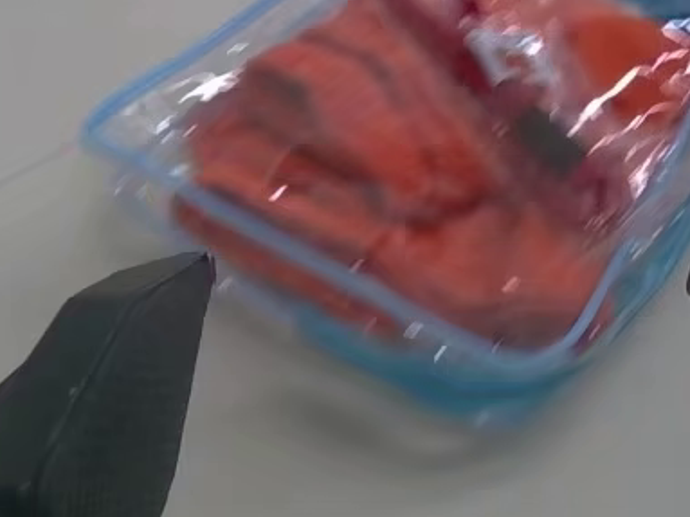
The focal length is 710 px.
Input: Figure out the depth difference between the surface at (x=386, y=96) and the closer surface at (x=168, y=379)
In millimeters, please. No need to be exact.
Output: About 155 mm.
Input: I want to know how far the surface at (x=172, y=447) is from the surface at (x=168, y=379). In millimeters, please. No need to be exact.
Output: About 8 mm.
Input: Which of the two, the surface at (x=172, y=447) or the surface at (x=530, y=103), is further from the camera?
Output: The surface at (x=530, y=103).
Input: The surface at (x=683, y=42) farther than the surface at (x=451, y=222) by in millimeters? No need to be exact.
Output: About 40 mm.
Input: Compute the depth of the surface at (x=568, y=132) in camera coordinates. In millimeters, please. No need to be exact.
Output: About 231 mm.
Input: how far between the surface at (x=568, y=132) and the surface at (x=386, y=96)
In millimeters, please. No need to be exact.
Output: About 62 mm.
